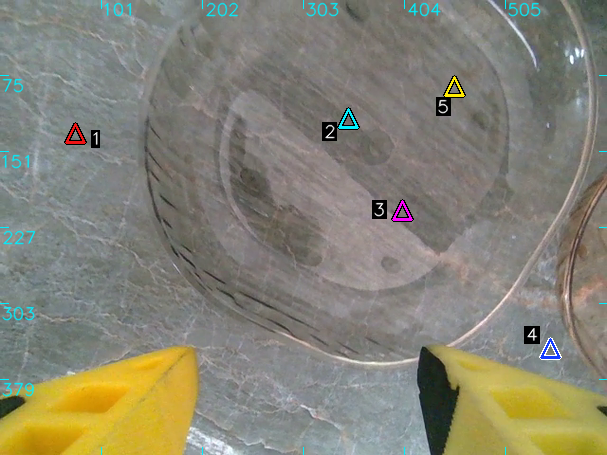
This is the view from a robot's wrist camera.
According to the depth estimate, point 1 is 4.3 inches from the camera.
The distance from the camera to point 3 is 5.6 inches.
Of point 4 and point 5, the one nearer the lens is point 5.
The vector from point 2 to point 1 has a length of 3.4 inches.
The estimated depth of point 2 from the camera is 5.1 inches.
